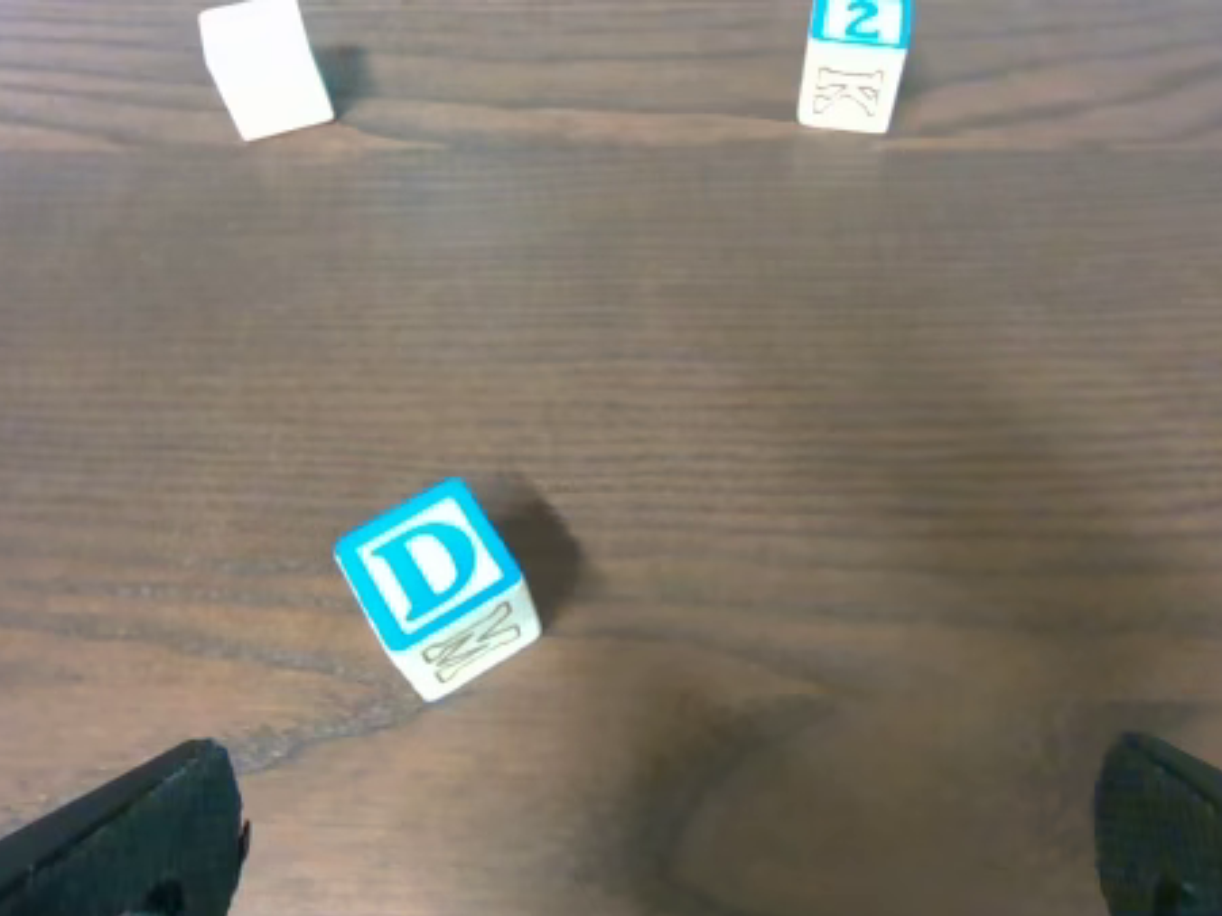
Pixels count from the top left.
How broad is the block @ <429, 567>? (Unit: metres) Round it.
0.03
